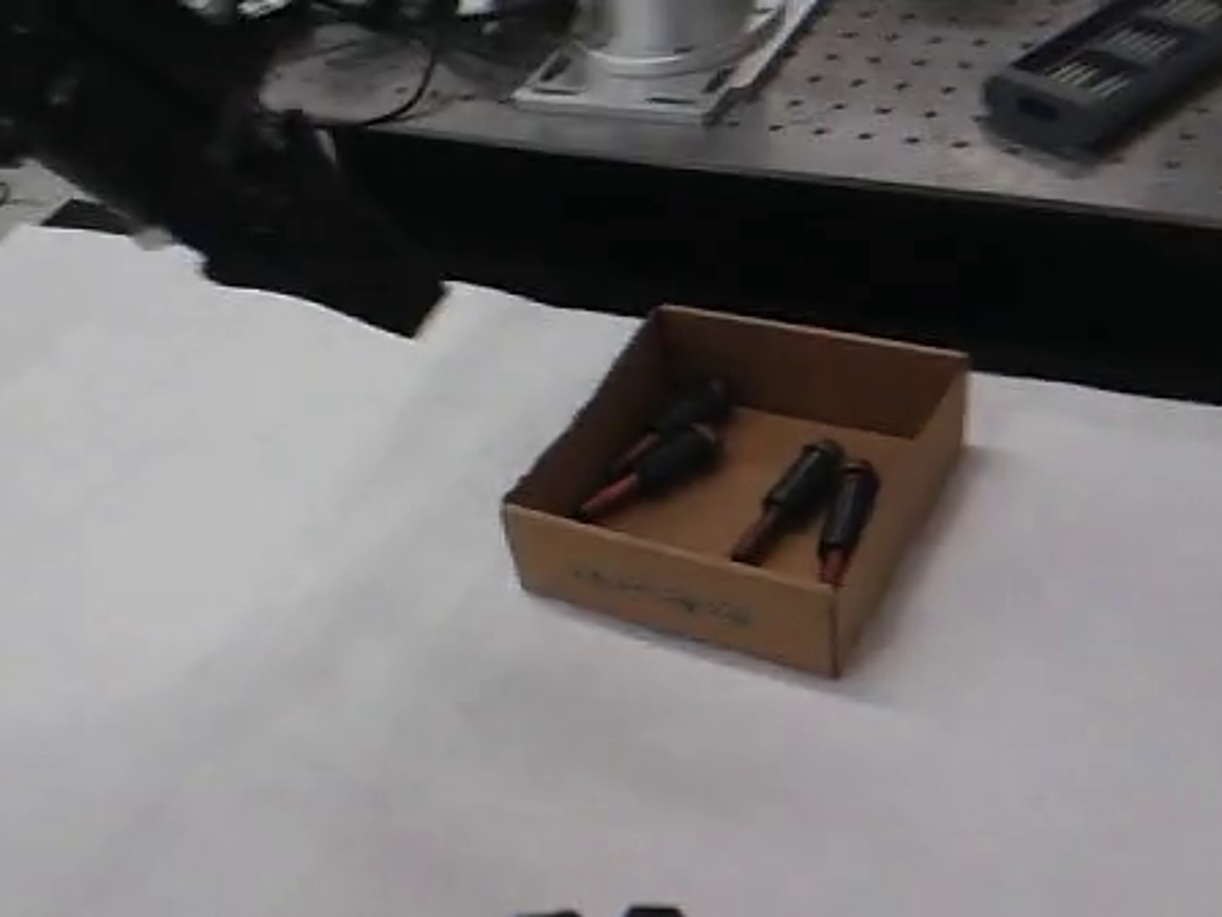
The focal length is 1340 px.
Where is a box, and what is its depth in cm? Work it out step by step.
Pixel: (675, 585)
Edges: (568, 427), (926, 526)
Span in pixels = sqrt((926 - 568)^2 + (526 - 427)^2) = 371 px
Physical span: about 16.0 cm
Distance from the camera = focal length * physical span / span in pixels = 1340 * 16.0 / 371 = 57.8 cm
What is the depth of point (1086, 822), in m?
0.465
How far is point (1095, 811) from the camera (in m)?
0.468
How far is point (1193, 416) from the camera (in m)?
0.582
